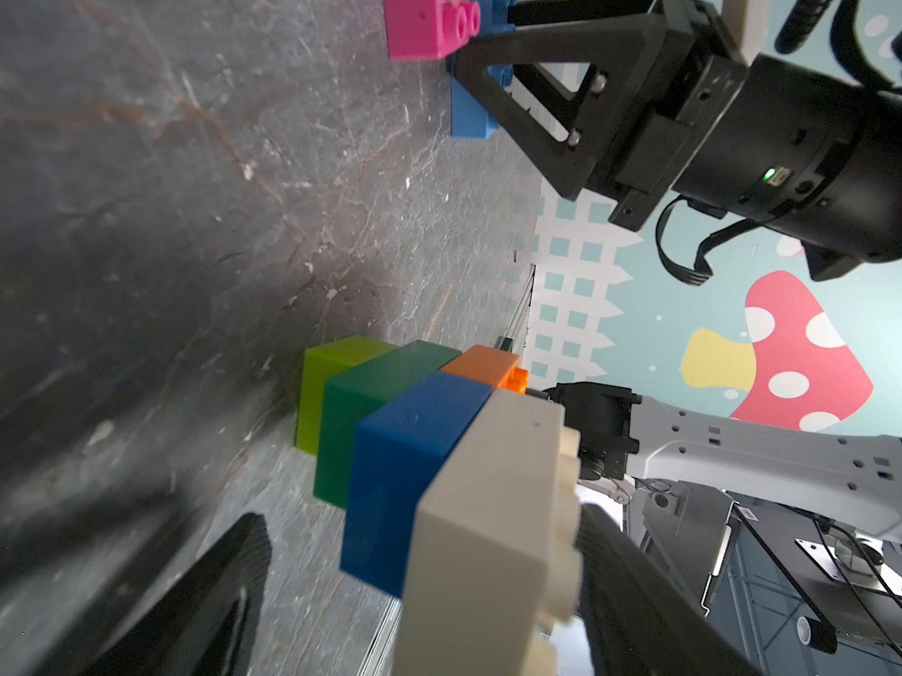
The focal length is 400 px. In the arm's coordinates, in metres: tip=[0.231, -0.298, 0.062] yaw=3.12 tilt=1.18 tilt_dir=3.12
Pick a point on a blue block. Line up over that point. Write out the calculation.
Blue block: at (407, 436)
Going straight down, the gripper lands at: (254, 471)
Gap right in the image ≈ 0.001 m
Gap up in the image ≈ 0.029 m
Image right, in the arm's axes = (cos(yaw), sin(yaw)) = (cos(3.12), sin(3.12)) = (-1.000, 0.022)
Image up, in the arm's axes = (-sin(yaw), cos(yaw)) = (-0.022, -1.000)
Move = gap right · image right + gap up · image up = 0.001 · (-1.000, 0.022) + 0.029 · (-0.022, -1.000) = (-0.002, -0.029) m
New position = tip + move = (0.231, -0.298) + (-0.002, -0.029) = (0.229, -0.327) m
Distance to move = √((-0.002)² + (-0.029)²) = 0.029 m
Already lined up (within 0.02 m)? 0.029 ≥ 0.02, so no
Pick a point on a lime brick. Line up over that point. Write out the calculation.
Lime brick: at (341, 355)
Going straight down, the gripper lands at: (254, 471)
Gap right in the image ≈ 0.033 m
Gap up in the image ≈ 0.021 m
Image right, in the arm's axes = (cos(yaw), sin(yaw)) = (cos(3.12), sin(3.12)) = (-1.000, 0.022)
Image up, in the arm's axes = (-sin(yaw), cos(yaw)) = (-0.022, -1.000)
Move = gap right · image right + gap up · image up = 0.033 · (-1.000, 0.022) + 0.021 · (-0.022, -1.000) = (-0.033, -0.020) m
New position = tip + move = (0.231, -0.298) + (-0.033, -0.020) = (0.198, -0.318) m
Distance to move = √((-0.033)² + (-0.020)²) = 0.039 m
Already lined up (within 0.02 m)? 0.039 ≥ 0.02, so no
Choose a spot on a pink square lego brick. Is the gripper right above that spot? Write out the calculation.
Pink square lego brick: at (431, 11)
Going straight down, the gripper lands at: (254, 471)
Gap right in the image ≈ 0.088 m
Gap up in the image ≈ 0.112 m
Image right, in the arm's axes = (cos(yaw), sin(yaw)) = (cos(3.12), sin(3.12)) = (-1.000, 0.022)
Image up, in the arm's axes = (-sin(yaw), cos(yaw)) = (-0.022, -1.000)
Move = gap right · image right + gap up · image up = 0.088 · (-1.000, 0.022) + 0.112 · (-0.022, -1.000) = (-0.090, -0.110) m
New position = tip + move = (0.231, -0.298) + (-0.090, -0.110) = (0.141, -0.408) m
Distance to move = √((-0.090)² + (-0.110)²) = 0.142 m
Lined up (within 0.02 m)? 0.142 ≥ 0.02, so no
